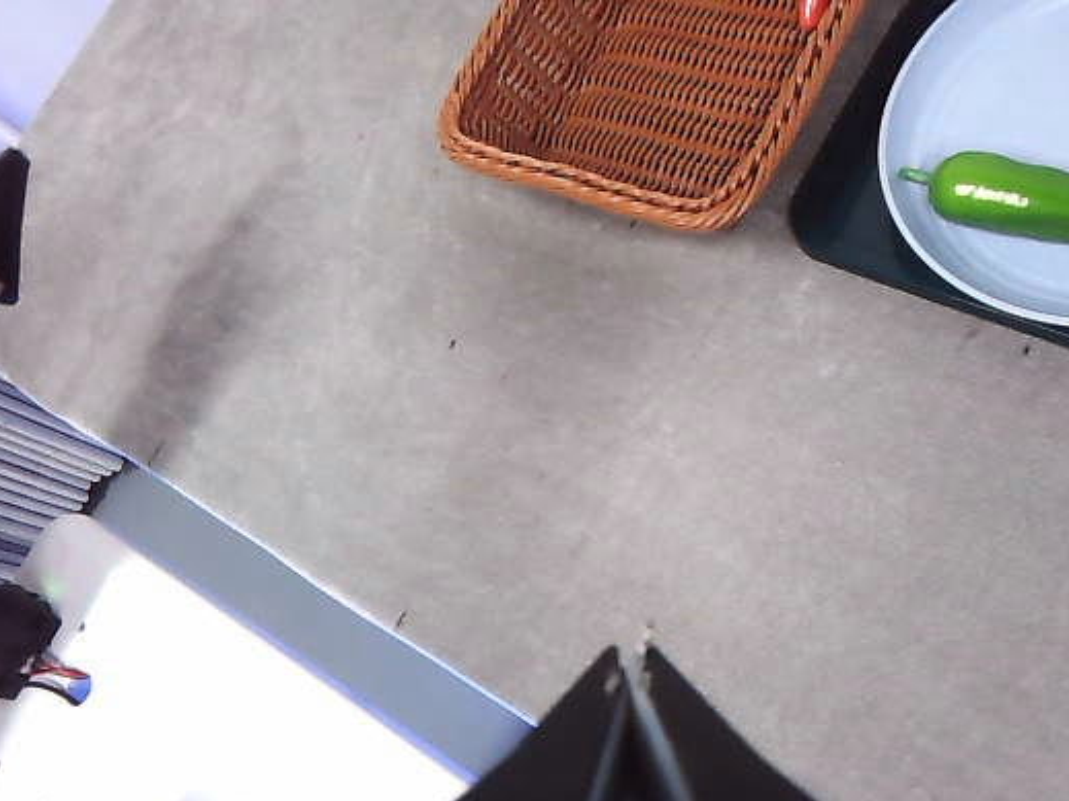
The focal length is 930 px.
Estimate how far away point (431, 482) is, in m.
0.501
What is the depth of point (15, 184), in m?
0.484
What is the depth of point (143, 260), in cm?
64.0
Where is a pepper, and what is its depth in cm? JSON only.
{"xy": [981, 190], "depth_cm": 40.2}
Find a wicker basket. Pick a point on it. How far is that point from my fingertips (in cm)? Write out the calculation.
Where the fingertips would meet: pixel (637, 714), depth ~ 12.3 cm
Wicker basket: pixel (658, 112), depth ~ 50.4 cm
Forward = object depth - fingertip depth = 50.4 - 12.3 = 38.1 cm
Right of the fingertips ~ 1.4 cm
Down from the fingertips ~ -23.5 cm
Total distance = sqrt(forward**2 + right**2 + down**2) = sqrt(38.1**2 + 1.4**2 + (-23.5)**2) = 44.8 cm
